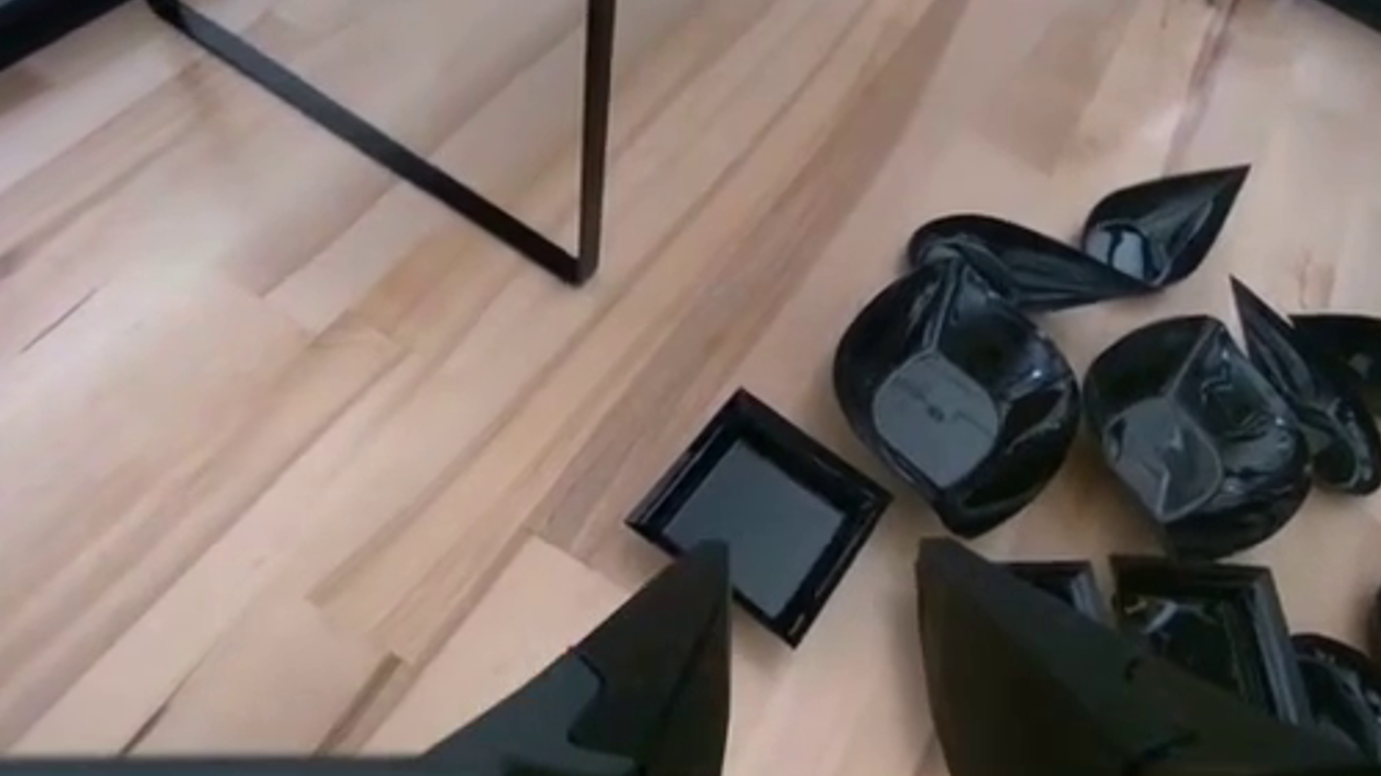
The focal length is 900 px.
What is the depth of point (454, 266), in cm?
31.2
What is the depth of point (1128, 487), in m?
0.307
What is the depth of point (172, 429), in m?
0.263
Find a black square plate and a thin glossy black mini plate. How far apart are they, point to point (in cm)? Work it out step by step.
Black square plate: at (1205, 606), depth ≈ 30.0 cm
Thin glossy black mini plate: at (758, 490), depth ≈ 28.7 cm
Offset across the image ≈ 15.6 cm
Depth offset = 30.0 - 28.7 = 1.3 cm
Total distance = √(offset across the image² + depth offset²) = √(15.6² + 1.3²) = 15.7 cm
